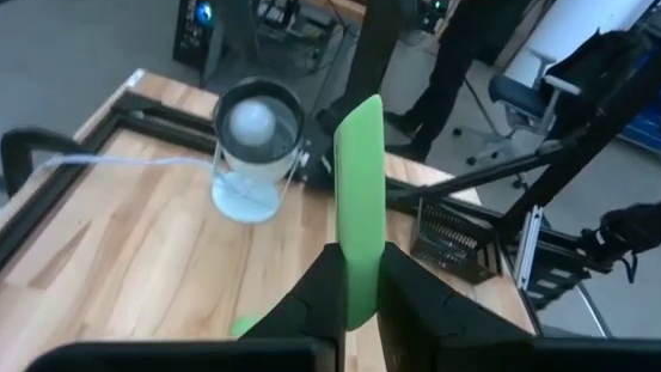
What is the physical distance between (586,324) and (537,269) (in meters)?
1.580

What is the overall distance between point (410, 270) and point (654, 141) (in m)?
5.620

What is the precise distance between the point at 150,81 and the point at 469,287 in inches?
27.30

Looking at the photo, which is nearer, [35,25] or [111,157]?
[111,157]

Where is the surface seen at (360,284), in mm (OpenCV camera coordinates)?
(8, 25, 98)

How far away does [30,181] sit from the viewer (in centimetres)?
47.7

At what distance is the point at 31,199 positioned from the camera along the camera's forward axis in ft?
1.479

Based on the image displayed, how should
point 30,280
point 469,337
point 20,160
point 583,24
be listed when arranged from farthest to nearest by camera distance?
point 583,24 > point 20,160 > point 30,280 > point 469,337

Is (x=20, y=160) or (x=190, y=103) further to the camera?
(x=190, y=103)

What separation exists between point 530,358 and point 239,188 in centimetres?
58.4

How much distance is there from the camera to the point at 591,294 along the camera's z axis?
2.206 meters

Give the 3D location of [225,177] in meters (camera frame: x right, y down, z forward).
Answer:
(-0.165, -0.013, 0.604)

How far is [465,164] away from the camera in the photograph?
113.32 inches

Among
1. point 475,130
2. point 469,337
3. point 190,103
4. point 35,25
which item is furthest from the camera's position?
point 475,130

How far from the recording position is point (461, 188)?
0.690 metres

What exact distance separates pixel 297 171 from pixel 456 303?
606 millimetres

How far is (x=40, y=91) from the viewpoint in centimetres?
184.7

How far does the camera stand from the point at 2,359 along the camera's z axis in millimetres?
341

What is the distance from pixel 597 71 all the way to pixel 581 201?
1082 mm

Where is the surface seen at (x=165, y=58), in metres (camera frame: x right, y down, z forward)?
(-1.067, -0.826, 2.487)

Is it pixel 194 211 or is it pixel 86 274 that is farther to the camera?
pixel 194 211

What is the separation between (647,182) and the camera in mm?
3942

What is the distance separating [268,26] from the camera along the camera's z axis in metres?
2.799
